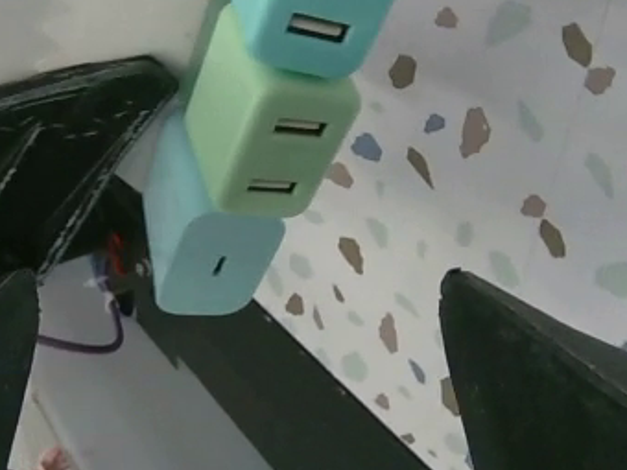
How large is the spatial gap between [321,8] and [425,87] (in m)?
0.150

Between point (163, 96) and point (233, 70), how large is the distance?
0.129ft

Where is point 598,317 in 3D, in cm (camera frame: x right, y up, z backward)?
(9.4, -2.7, -25.3)

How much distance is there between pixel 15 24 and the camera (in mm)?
169

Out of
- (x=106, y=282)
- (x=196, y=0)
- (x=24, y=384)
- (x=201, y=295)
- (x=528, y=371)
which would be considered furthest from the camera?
(x=106, y=282)

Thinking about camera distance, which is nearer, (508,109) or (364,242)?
(508,109)

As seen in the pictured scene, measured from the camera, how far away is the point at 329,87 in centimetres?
15.0

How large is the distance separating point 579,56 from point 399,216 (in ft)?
0.359

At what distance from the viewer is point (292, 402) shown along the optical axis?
432 millimetres

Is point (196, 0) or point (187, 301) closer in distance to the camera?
point (196, 0)

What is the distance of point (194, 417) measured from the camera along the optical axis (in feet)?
1.855

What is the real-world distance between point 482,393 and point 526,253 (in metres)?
0.148

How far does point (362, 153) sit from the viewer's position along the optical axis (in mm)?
320

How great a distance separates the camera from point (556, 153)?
0.244m

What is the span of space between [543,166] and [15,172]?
6.63 inches

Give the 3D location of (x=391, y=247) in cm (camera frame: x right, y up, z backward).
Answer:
(3.4, -0.5, -32.5)

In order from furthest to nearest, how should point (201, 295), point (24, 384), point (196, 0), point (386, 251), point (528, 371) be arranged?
point (386, 251), point (201, 295), point (196, 0), point (24, 384), point (528, 371)

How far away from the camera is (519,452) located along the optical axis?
4.37 inches

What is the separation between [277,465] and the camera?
0.471 m

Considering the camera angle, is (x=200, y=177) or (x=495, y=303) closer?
(x=495, y=303)

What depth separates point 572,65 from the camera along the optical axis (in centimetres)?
22.9

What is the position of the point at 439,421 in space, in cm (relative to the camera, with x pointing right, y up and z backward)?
(5.6, -8.3, -33.6)

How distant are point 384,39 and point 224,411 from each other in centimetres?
31.7
